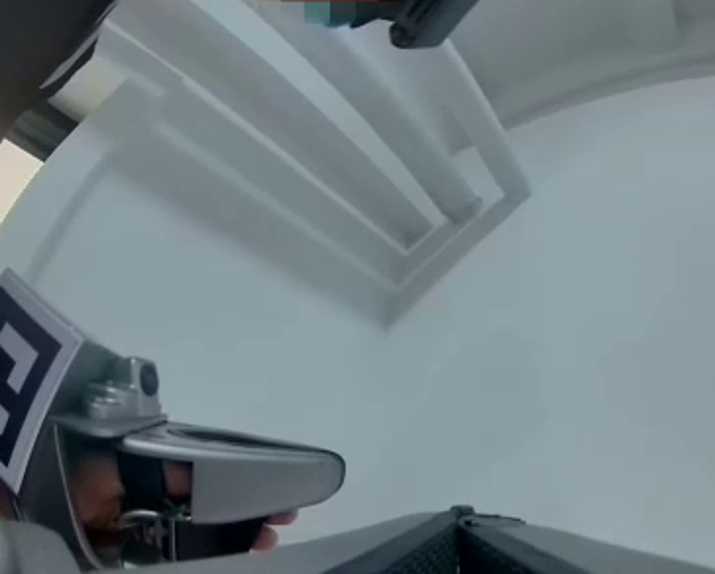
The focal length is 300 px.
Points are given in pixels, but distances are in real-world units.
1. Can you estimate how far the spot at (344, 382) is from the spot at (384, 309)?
328 mm
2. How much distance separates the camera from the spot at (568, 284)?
628 mm
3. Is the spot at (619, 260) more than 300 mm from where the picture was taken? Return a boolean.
true
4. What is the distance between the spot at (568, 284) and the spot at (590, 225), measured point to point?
203 mm
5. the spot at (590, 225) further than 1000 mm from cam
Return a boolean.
false
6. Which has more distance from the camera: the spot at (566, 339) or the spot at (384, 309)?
the spot at (384, 309)
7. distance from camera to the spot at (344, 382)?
920 mm
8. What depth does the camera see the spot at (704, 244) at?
395 mm
